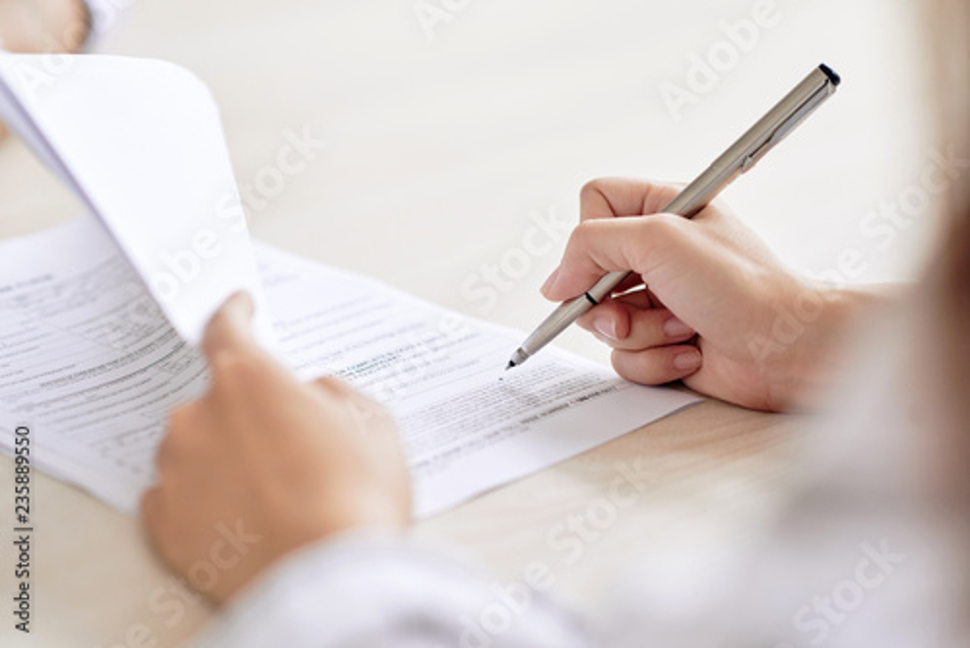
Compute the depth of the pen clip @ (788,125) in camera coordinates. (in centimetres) 53.2
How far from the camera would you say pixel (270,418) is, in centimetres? 43.9
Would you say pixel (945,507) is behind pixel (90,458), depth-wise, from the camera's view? no
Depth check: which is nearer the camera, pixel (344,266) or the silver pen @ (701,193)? silver pen @ (701,193)
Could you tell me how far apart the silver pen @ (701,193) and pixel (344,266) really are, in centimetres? 15.7
